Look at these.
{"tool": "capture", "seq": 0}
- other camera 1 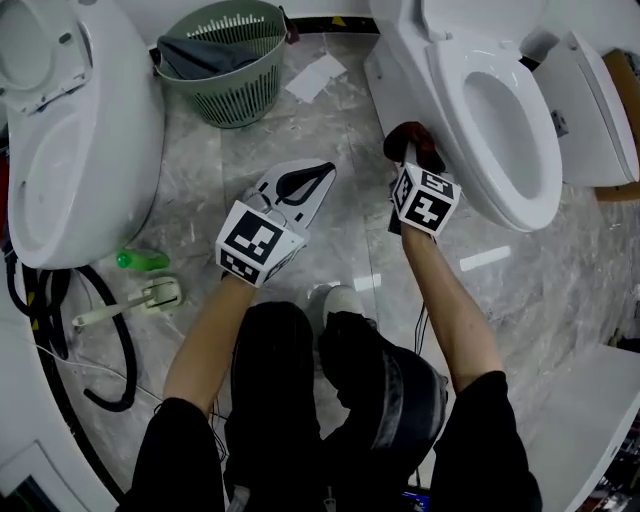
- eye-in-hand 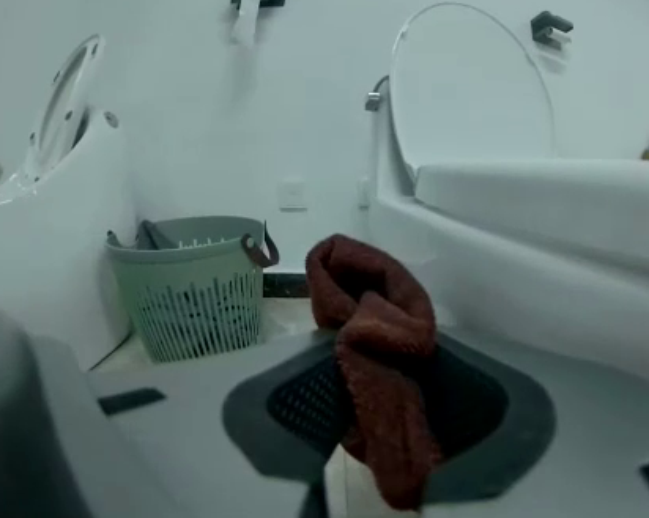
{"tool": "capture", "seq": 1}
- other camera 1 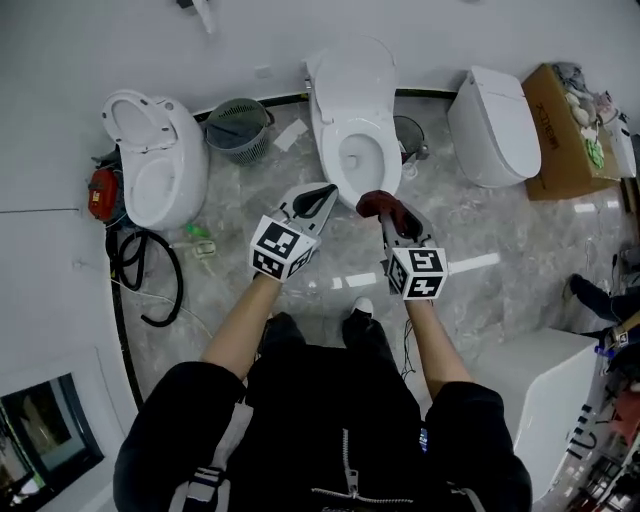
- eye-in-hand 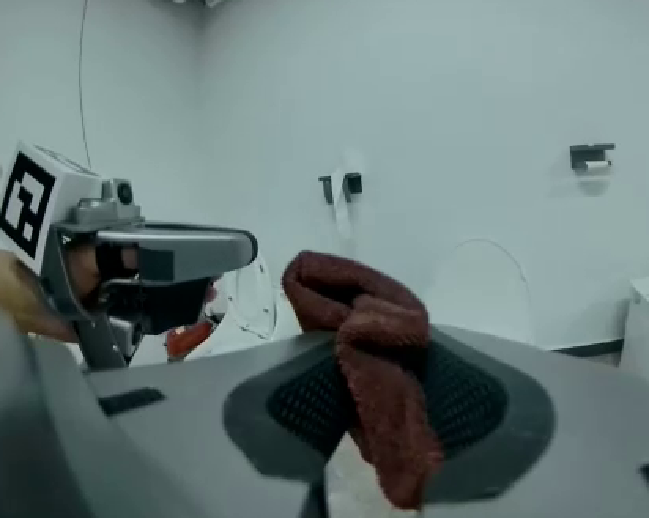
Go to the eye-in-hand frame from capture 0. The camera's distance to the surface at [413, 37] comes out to 297 mm.
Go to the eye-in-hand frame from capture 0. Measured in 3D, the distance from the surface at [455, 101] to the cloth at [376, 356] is 429 mm.
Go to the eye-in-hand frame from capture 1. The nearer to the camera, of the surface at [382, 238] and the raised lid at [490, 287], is the raised lid at [490, 287].
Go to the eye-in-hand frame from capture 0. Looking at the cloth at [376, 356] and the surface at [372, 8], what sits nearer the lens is the cloth at [376, 356].
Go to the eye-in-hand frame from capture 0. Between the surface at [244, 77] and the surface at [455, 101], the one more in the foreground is the surface at [455, 101].
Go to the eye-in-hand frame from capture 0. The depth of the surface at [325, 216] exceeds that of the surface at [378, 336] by 683 mm.
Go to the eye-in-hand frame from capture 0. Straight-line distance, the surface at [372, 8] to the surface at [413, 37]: 454 mm.
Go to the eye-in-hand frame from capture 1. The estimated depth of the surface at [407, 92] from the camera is 822 mm.
